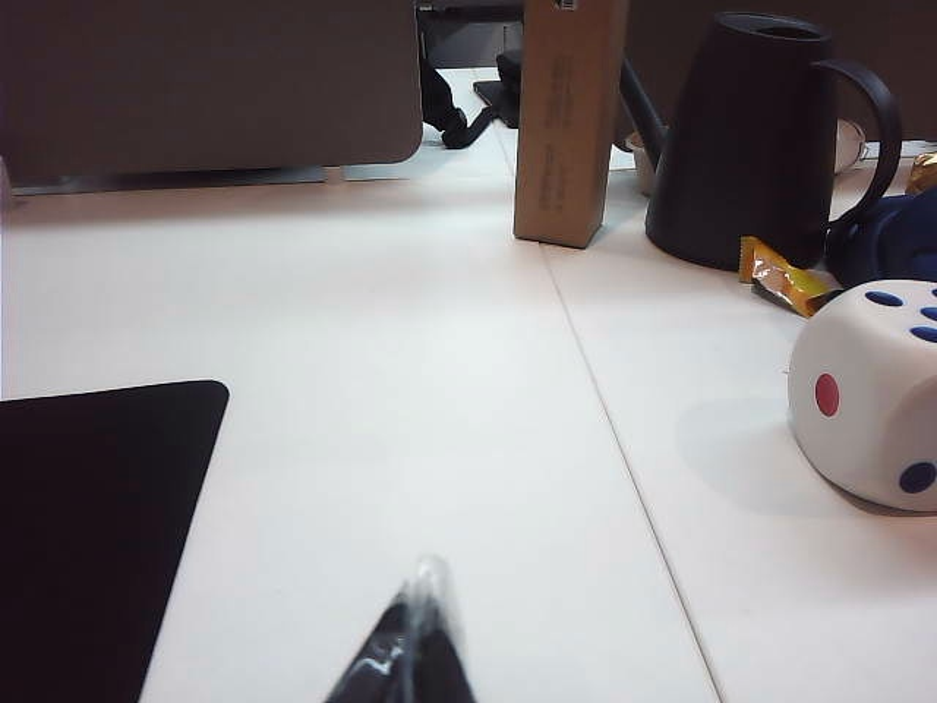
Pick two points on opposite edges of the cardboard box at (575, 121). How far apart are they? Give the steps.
True size ≈ 7.4 cm
Opposite edges: (522, 119), (614, 124)
Apparent size = √((614 - 522)² + (124 - 119)²) = 92 px
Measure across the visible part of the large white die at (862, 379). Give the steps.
True size ≈ 9.9 cm
Opposite edges: (862, 286), (862, 495)
Apparent size = 495 - 286 = 209 px
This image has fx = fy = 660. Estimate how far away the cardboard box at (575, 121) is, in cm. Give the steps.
Depth = focal length × true size / apparent size = 660 × 7.4 / 92 = 53.1 cm
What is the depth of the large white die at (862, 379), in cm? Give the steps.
Depth = focal length × true size / apparent size = 660 × 9.9 / 209 = 31.3 cm
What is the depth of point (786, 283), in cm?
47.9
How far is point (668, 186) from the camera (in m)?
0.56
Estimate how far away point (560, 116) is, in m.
0.53
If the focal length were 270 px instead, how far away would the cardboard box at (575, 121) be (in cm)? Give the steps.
Depth = focal length × true size / apparent size = 270 × 7.4 / 92 = 21.7 cm
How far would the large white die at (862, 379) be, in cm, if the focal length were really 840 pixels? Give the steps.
Depth = focal length × true size / apparent size = 840 × 9.9 / 209 = 39.8 cm
